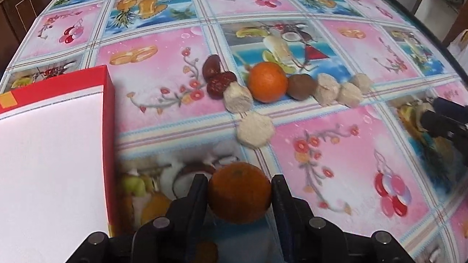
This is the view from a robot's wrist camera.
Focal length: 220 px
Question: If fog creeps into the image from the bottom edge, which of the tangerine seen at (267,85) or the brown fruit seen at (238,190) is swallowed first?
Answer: the brown fruit

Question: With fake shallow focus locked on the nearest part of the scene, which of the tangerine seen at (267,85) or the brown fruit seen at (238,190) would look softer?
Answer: the tangerine

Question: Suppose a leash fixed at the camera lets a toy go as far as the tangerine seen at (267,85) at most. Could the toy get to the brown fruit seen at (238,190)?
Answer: yes

